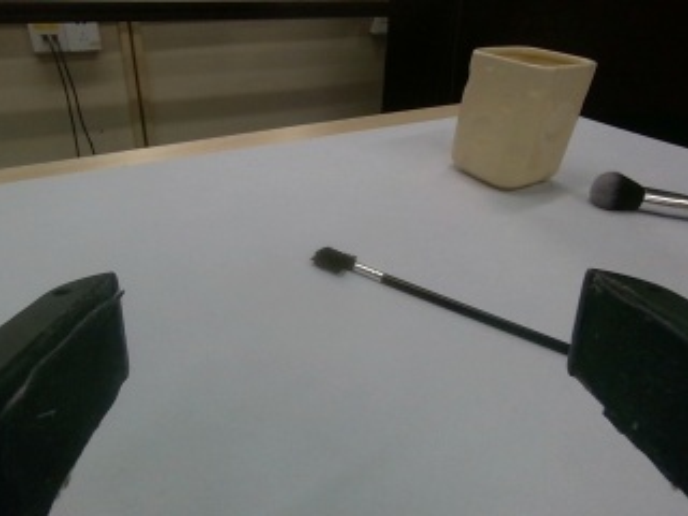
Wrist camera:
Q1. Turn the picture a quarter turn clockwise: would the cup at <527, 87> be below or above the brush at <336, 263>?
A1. below

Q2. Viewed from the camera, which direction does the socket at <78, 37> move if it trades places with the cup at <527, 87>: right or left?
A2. right

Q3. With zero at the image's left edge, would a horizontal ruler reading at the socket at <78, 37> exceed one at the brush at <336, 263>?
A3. no

